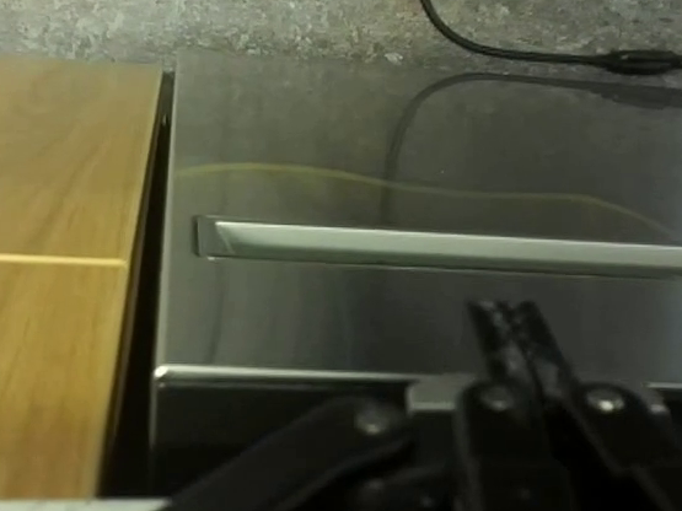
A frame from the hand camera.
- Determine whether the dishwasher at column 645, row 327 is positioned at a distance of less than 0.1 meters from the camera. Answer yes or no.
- No
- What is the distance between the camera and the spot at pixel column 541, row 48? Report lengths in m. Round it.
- About 0.97 meters
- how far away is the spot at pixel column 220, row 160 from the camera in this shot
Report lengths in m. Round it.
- About 0.38 meters
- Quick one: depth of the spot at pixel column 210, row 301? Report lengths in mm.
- About 224 millimeters
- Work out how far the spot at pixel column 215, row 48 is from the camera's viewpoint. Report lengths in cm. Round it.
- About 92 centimeters
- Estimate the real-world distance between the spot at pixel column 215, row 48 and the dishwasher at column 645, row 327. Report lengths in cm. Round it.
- About 75 centimeters
